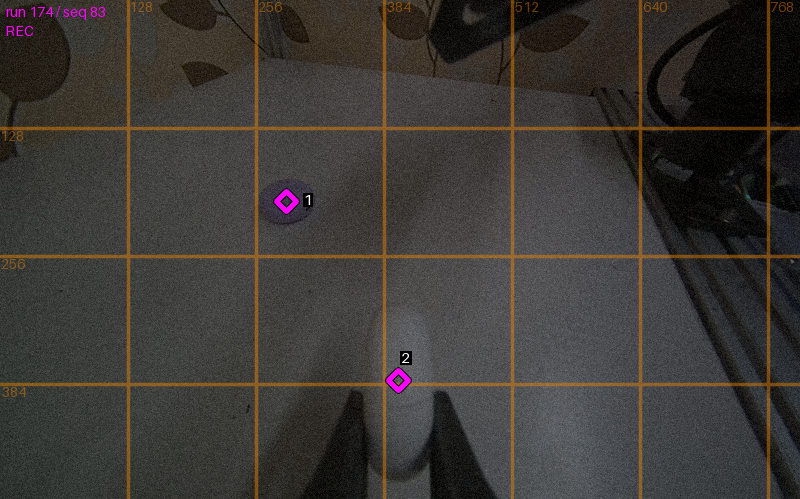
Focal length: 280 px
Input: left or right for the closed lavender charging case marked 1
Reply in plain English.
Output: I'm going with left.
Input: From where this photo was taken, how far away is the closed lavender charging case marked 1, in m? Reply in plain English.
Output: Its depth is about 0.251 metres.
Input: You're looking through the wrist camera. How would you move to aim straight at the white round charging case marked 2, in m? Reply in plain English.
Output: Shift it 0.000 metres to the right and 0.023 metres up.
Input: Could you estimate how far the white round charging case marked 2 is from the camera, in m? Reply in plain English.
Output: Somewhere near 0.077 metres.
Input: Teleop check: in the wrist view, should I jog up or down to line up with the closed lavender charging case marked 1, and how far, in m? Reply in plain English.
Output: Just 0.011 metres up.
